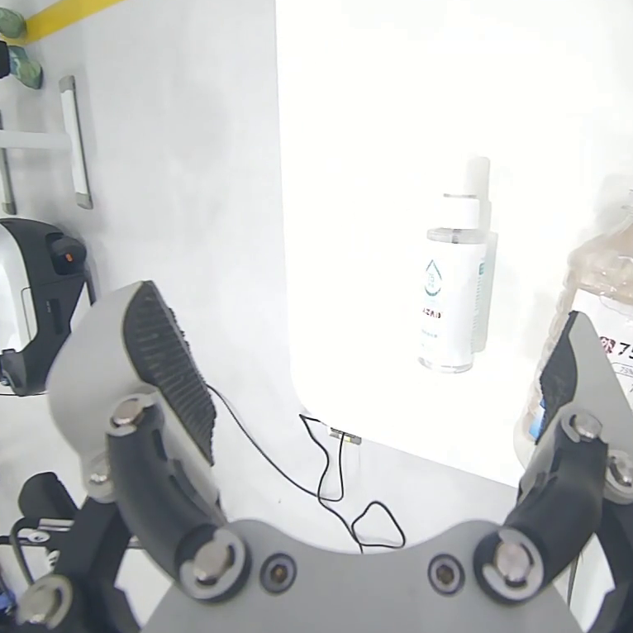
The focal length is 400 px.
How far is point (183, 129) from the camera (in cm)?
121.8
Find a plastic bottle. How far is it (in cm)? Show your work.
Position in the image: (456, 247)
Edge pixels: (444, 371), (462, 176)
Size in pixels = √((462 - 444)² + (371 - 176)²) = 196 px
Actual size ≈ 13.0 cm
Distance = focal length × actual size / size in pixels = 400 × 13.0 / 196 = 26.5 cm
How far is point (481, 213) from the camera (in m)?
0.26
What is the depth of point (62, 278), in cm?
153.3
